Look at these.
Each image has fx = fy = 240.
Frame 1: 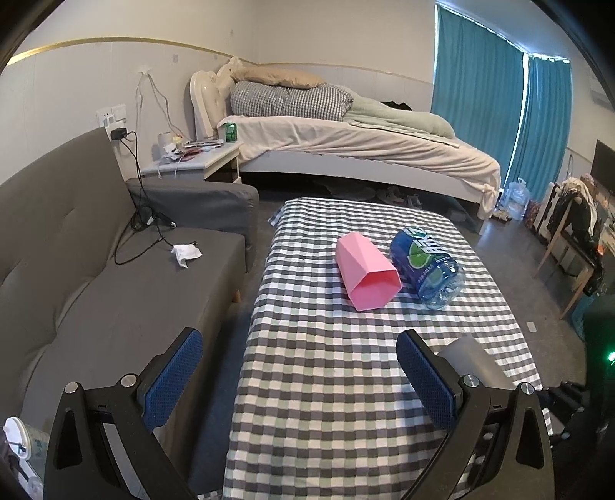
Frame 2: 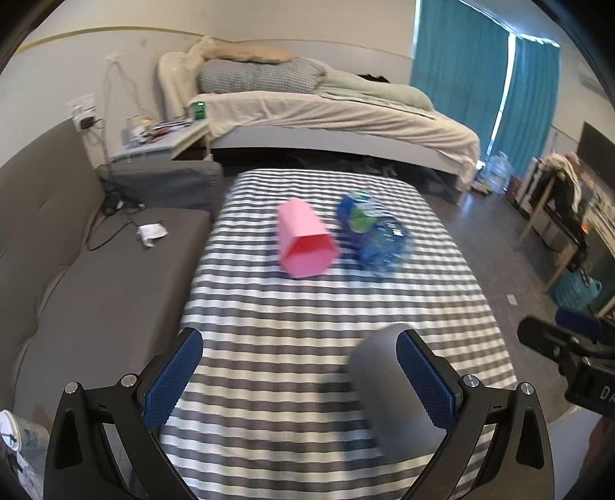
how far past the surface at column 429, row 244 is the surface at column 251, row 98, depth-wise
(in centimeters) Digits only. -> 79.7
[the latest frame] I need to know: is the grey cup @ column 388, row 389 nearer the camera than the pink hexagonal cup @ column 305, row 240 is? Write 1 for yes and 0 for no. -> 1
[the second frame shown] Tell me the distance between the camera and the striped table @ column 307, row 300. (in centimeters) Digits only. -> 26.1
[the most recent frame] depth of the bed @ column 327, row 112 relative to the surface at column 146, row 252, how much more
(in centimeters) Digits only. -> 60.6
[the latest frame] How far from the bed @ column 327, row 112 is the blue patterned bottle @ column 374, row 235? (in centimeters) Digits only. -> 126.0
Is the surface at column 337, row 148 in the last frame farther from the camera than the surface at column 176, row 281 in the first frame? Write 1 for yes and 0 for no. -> 1
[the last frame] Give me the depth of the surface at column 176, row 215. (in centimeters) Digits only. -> 69.9
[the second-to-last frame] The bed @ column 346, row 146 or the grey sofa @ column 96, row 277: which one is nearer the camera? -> grey sofa
